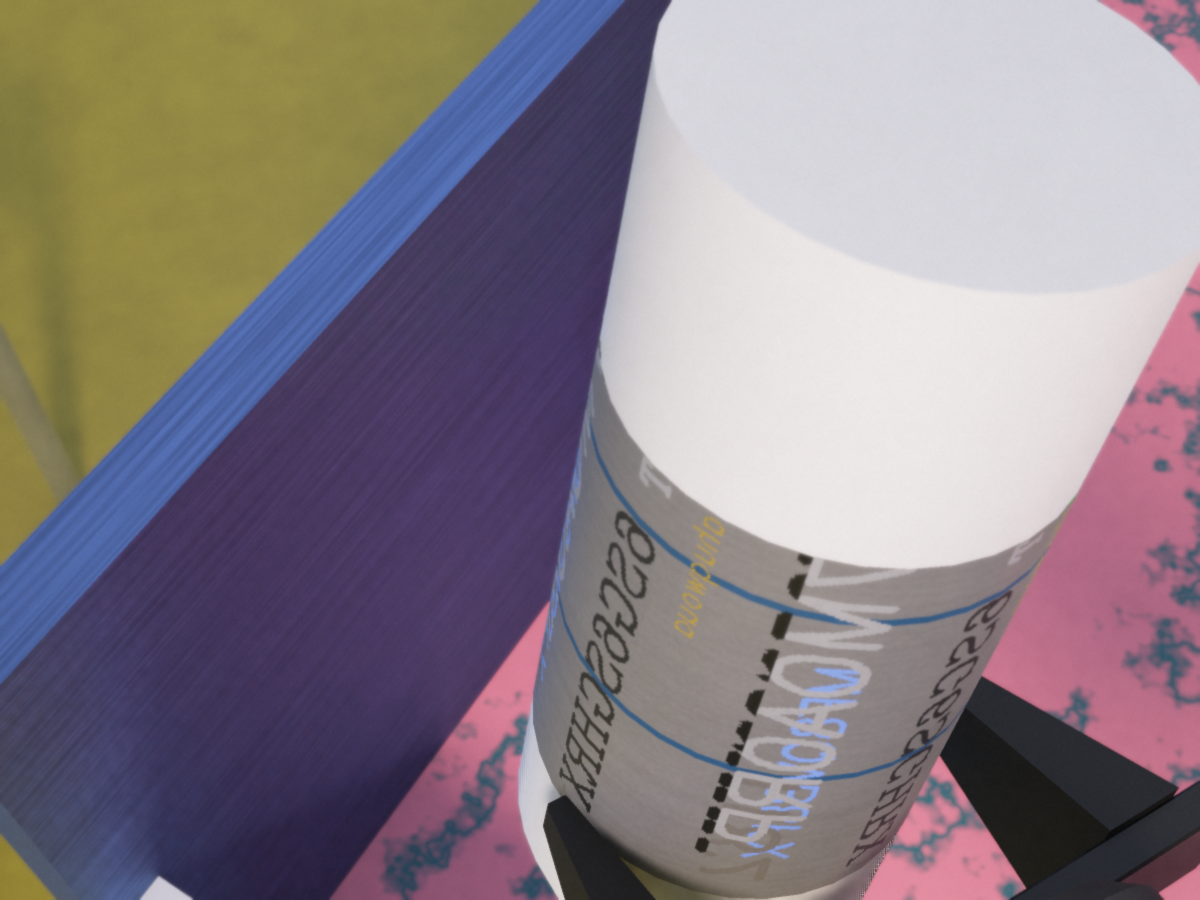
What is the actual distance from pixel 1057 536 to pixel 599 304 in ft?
0.778

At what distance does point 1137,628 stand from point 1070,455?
1.680 feet

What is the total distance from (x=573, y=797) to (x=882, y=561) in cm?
7.7

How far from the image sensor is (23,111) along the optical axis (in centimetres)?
189.2

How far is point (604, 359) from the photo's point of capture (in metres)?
0.192

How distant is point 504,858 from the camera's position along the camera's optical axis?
605 mm

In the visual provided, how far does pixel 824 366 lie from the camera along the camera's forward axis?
0.160m

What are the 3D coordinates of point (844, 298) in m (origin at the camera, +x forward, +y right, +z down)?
(0.153, 0.023, -0.014)

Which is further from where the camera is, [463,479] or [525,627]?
[525,627]

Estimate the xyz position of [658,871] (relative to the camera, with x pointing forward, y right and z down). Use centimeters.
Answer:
(23.3, 0.8, 5.9)

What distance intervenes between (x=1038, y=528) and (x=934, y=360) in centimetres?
3.7

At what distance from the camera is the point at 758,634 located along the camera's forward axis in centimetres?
19.0

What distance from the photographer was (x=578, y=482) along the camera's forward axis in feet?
0.685

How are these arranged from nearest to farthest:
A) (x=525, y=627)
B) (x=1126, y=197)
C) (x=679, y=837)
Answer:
1. (x=1126, y=197)
2. (x=679, y=837)
3. (x=525, y=627)

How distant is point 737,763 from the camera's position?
0.209m

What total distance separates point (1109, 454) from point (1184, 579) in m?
0.063

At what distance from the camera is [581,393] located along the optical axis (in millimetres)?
584

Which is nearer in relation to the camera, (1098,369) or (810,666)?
(1098,369)

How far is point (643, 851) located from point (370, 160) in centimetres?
168.0

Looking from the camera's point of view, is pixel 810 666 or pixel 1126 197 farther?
pixel 810 666

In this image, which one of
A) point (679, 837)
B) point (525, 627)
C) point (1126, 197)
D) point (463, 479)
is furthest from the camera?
point (525, 627)

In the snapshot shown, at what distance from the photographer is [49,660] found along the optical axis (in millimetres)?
362

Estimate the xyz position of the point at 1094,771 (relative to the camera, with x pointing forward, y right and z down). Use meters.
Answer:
(0.243, 0.072, 0.047)
